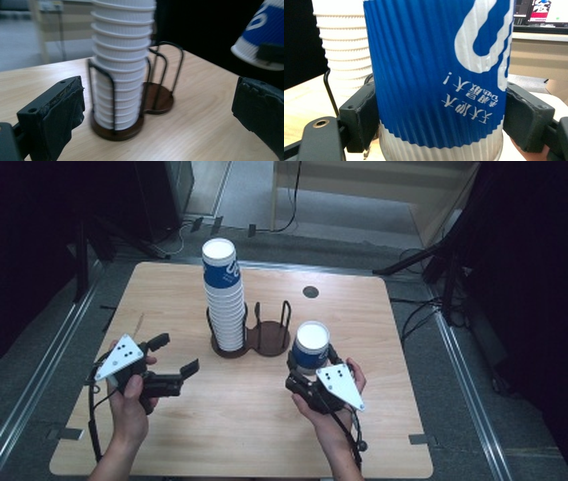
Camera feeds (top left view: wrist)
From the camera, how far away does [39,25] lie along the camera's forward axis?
126.7 centimetres

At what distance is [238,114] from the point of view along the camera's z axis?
8.6cm

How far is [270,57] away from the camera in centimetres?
20.2

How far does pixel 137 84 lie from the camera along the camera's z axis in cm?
23.1

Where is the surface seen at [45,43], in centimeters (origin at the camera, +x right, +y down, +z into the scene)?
(-87.4, -33.4, 137.7)

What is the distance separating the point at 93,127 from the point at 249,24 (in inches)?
11.77

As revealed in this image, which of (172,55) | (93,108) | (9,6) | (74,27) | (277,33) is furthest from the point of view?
(9,6)

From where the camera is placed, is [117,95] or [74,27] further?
[74,27]

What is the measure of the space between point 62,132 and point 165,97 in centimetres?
30.8

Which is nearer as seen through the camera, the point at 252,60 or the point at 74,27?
the point at 252,60

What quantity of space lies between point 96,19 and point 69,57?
1879mm

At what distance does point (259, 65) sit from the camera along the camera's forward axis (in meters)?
0.219

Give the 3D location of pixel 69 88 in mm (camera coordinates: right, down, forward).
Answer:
(-36, 4, 75)

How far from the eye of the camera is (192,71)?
530 millimetres

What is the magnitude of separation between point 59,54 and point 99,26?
1928 millimetres

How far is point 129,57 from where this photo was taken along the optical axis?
0.196 metres

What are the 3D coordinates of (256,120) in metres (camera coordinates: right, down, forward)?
(0.056, 0.020, 0.075)

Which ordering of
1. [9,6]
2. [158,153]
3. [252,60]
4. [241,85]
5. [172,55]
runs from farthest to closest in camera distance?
1. [9,6]
2. [172,55]
3. [158,153]
4. [252,60]
5. [241,85]

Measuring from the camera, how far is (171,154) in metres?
0.252

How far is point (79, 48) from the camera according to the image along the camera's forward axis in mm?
2128

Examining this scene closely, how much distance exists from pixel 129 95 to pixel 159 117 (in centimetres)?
11.8

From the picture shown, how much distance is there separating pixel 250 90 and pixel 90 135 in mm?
250

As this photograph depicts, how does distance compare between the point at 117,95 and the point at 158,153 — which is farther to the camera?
the point at 158,153
